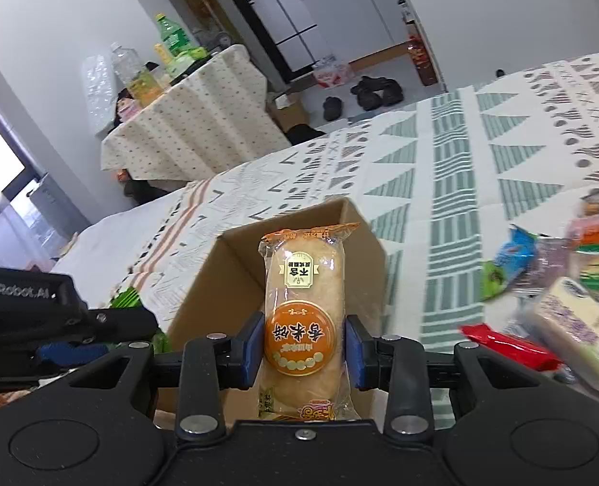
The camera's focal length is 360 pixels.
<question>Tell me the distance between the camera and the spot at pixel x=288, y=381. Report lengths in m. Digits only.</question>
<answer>0.12</answer>
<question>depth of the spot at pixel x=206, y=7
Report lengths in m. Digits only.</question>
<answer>2.76</answer>
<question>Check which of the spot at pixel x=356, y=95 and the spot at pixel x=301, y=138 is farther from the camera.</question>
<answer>spot at pixel x=356, y=95</answer>
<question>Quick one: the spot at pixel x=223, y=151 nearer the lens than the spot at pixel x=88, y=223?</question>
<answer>Yes.</answer>
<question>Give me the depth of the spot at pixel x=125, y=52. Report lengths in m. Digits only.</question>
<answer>0.82</answer>
